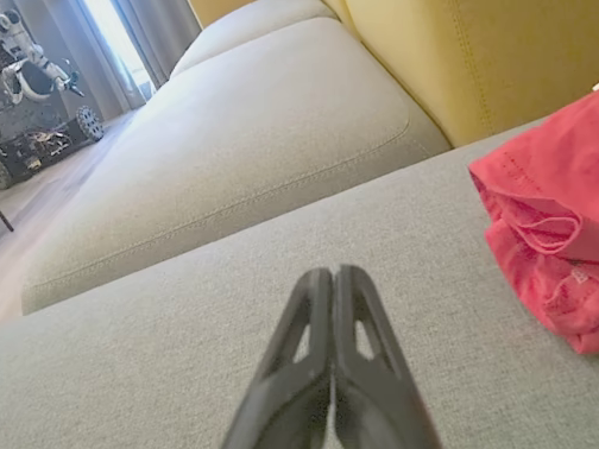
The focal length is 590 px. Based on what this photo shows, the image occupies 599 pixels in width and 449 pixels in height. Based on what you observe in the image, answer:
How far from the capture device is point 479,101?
1.949 ft

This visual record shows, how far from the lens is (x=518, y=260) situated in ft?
0.841

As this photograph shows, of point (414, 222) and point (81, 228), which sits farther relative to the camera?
point (81, 228)

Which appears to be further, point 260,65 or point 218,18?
point 218,18

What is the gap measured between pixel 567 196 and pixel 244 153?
1.692 feet

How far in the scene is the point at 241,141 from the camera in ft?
2.476

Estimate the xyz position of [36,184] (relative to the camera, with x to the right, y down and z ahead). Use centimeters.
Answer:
(-131.0, -19.8, 298.6)

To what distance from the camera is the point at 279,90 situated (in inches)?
35.94

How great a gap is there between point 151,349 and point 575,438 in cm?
24.2

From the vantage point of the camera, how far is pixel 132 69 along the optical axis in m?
3.777

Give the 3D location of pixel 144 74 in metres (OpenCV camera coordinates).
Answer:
(-0.978, -0.954, 3.785)

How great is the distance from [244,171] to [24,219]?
210.4 centimetres

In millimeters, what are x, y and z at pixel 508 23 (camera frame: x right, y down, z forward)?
(196, -190, 544)

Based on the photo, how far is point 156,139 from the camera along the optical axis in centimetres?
96.1

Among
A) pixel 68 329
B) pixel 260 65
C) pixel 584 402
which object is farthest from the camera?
pixel 260 65

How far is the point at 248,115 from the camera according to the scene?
84.4cm

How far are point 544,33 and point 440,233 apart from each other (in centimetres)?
31.9

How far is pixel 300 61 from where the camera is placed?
3.504ft

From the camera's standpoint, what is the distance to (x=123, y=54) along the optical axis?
12.262ft

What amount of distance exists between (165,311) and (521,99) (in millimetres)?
405

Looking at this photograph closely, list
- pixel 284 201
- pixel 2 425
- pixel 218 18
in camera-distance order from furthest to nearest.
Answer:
pixel 218 18 → pixel 284 201 → pixel 2 425

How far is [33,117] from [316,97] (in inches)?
118.21

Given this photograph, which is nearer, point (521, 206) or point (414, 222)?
point (521, 206)
